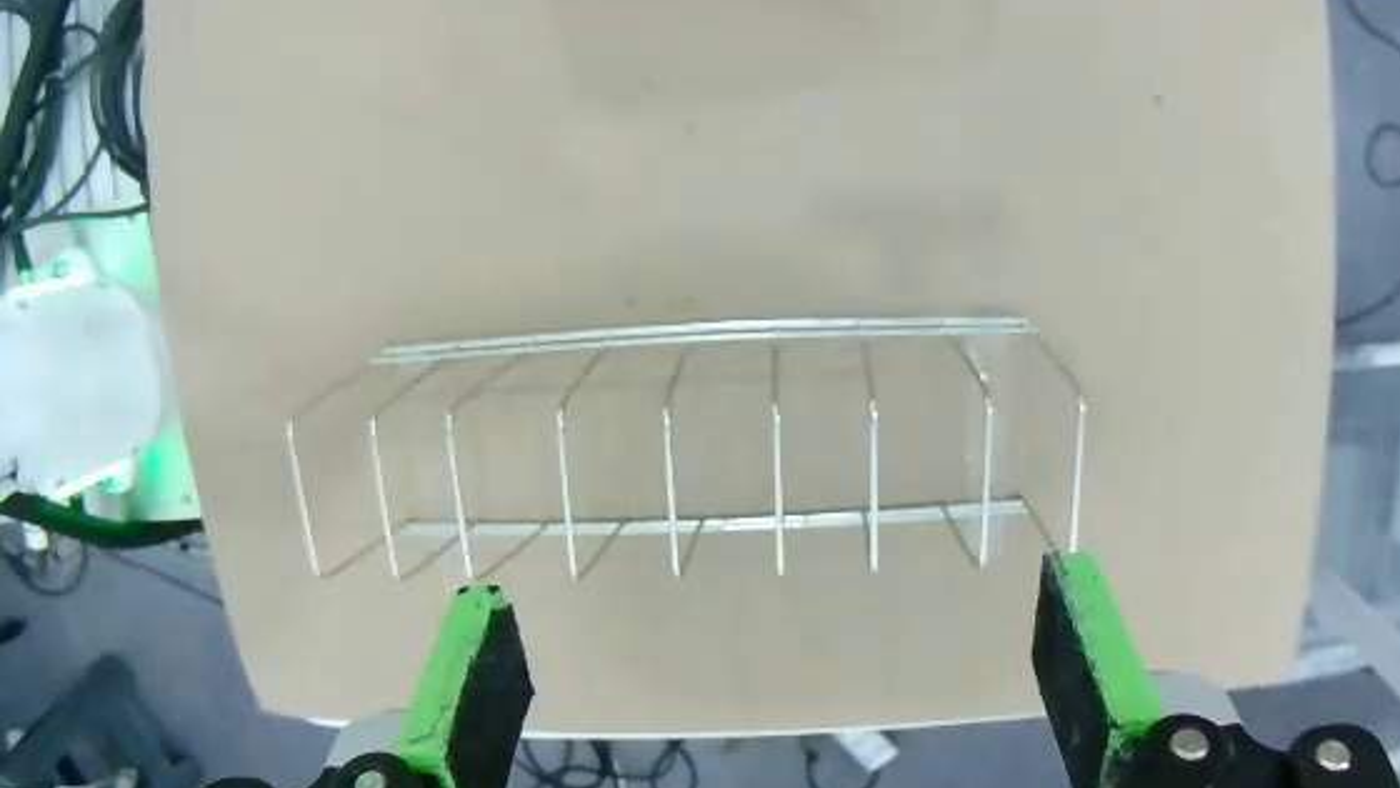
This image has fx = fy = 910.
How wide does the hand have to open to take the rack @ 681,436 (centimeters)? 11.2
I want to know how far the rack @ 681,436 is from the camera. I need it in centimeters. 41.1
